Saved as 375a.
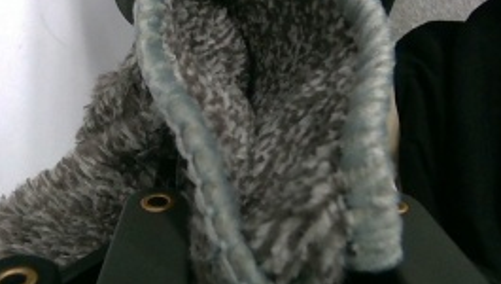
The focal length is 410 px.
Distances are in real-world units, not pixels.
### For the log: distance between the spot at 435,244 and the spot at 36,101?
18.8 cm.

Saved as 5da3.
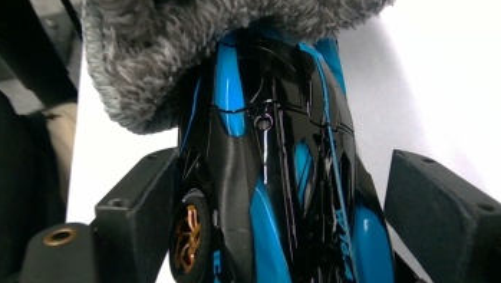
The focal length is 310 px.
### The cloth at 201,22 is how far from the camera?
8.8 cm.

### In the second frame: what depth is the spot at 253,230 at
6.6 cm.

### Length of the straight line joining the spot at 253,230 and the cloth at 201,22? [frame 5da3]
5.8 cm.

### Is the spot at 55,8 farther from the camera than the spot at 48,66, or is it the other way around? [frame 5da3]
The spot at 55,8.

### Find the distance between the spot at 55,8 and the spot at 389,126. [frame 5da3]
158.0 cm.

